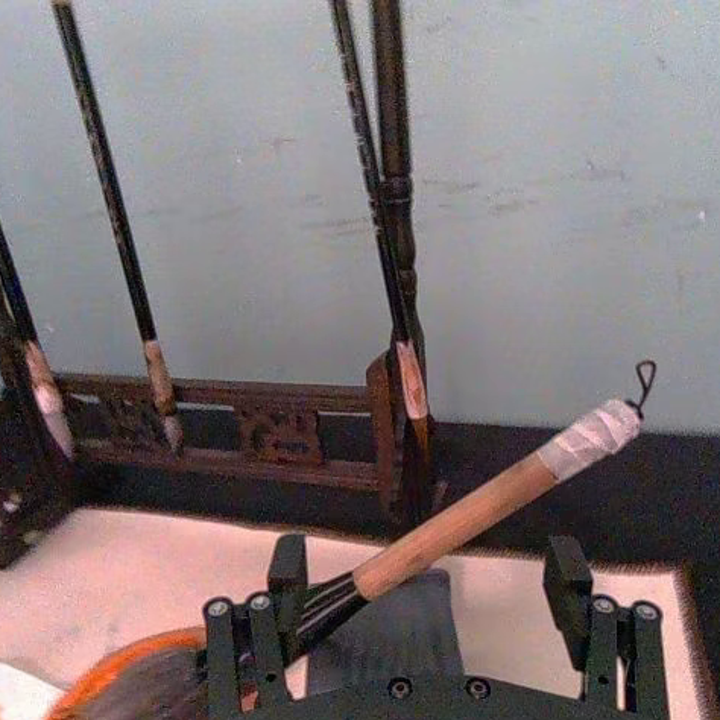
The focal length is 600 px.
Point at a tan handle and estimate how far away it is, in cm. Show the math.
Location: (600, 433)
Endpoints: (356, 584), (634, 412)
Apparent size = sqrt((634 - 356)^2 + (584 - 412)^2) = 327 px
Real size ≈ 11.5 cm
Distance from the camera = focal length * real size / apparent size = 600 * 11.5 / 327 = 21.1 cm
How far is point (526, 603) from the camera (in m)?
0.297
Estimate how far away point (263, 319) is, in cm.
49.1
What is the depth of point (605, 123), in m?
0.366
